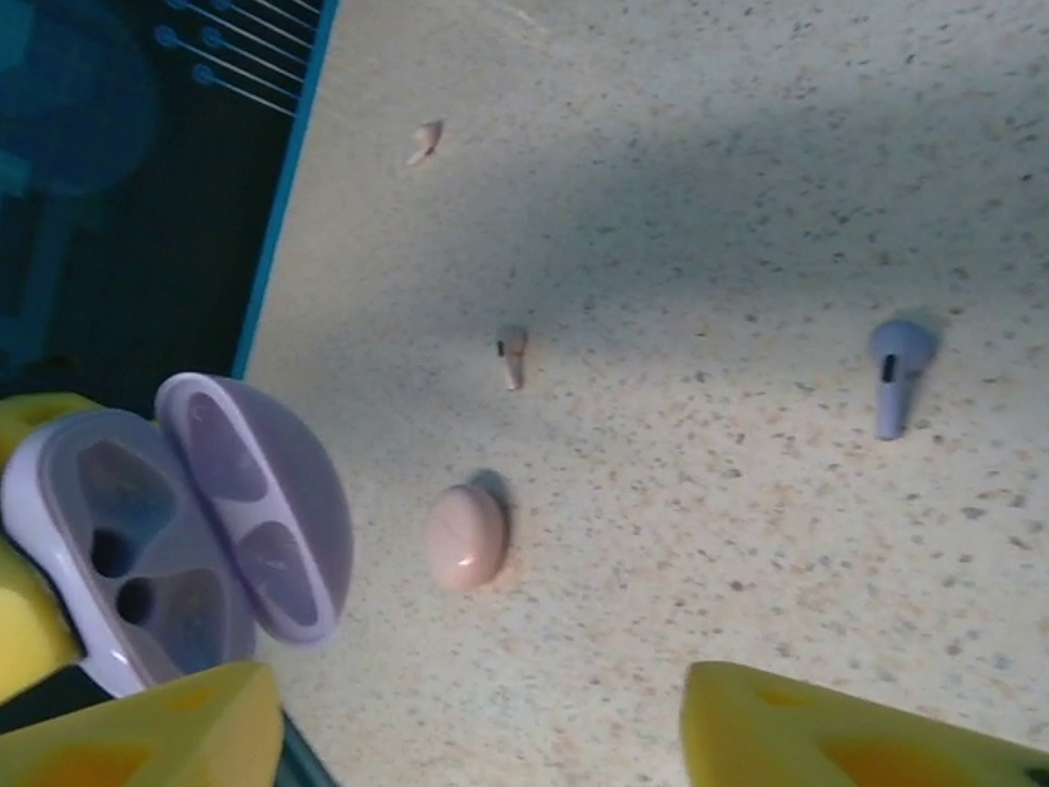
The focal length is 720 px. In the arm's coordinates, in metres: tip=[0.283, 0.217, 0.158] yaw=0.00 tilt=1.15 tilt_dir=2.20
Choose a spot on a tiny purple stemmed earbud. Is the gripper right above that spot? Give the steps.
Tiny purple stemmed earbud: pixel (894, 373)
Where the gripper would land: (949, 698)
Offset right in the image ≈ 0.010 m, ignoring height (the point only appears left of the landing spot because of the viewpoint)
Offset up in the image ≈ 0.081 m
Image right, in the arm's axes = (cos(yaw), sin(yaw)) = (cos(0.00), sin(0.00)) = (1.000, 0.000)
Image up, in the arm's axes = (-sin(yaw), cos(yaw)) = (0.000, 1.000)
Move = offset right * image right + offset up * image up = 0.010 * (1.000, 0.000) + 0.081 * (0.000, 1.000) = (0.010, 0.081) m
Goal = tip + move = (0.283, 0.217) + (0.010, 0.081) = (0.293, 0.298) m
Length of the move = sqrt(0.010^2 + 0.081^2) = 0.082 m
Lined up (within 0.02 m)? 0.082 >= 0.02, so no
